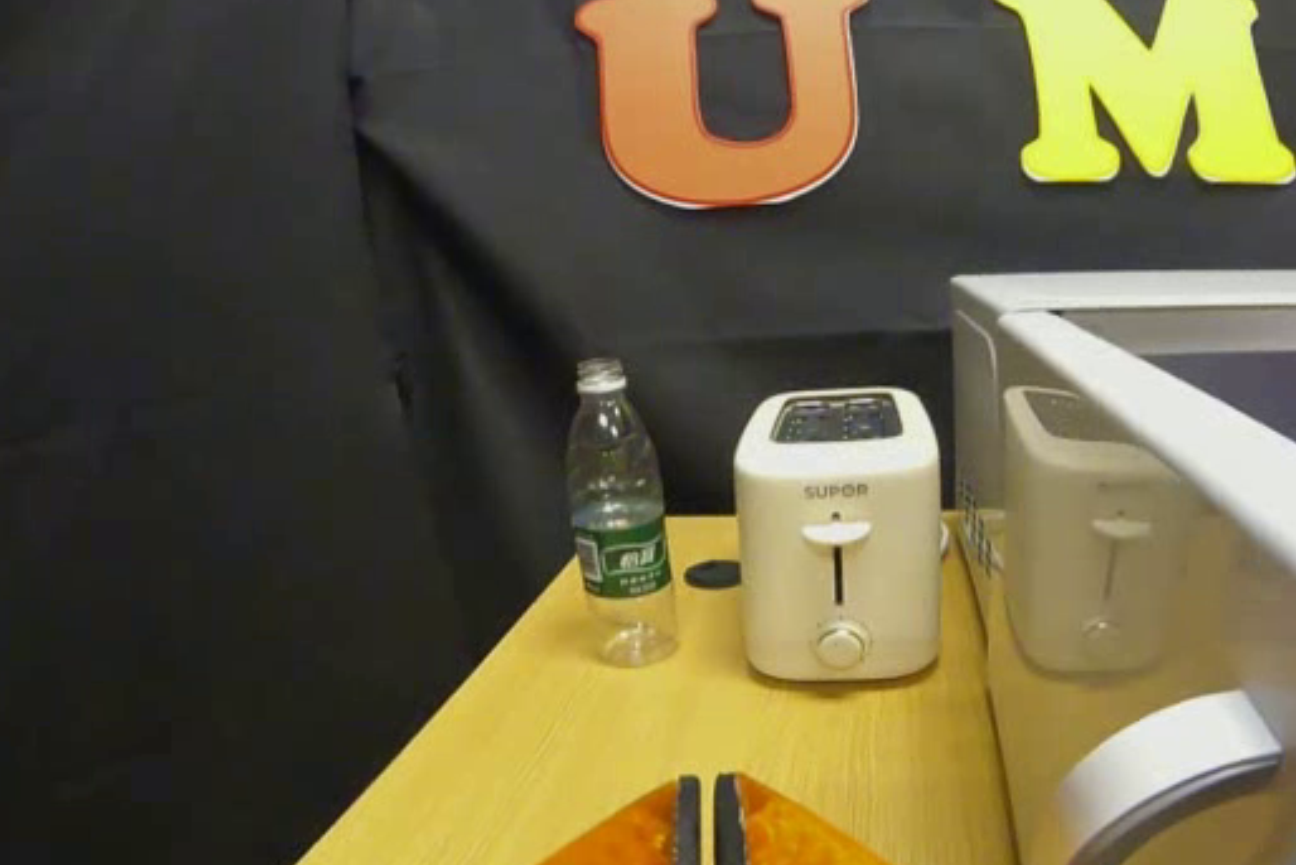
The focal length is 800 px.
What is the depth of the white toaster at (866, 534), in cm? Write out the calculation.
True span ≈ 11.2 cm
Endpoints: (740, 534), (941, 534)
Apparent span = 941 - 740 = 201 px
Distance from the camera = focal length · true span / apparent span = 800 · 11.2 / 201 = 44.6 cm
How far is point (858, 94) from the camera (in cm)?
74.6
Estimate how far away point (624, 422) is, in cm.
46.7
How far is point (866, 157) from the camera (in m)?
0.759
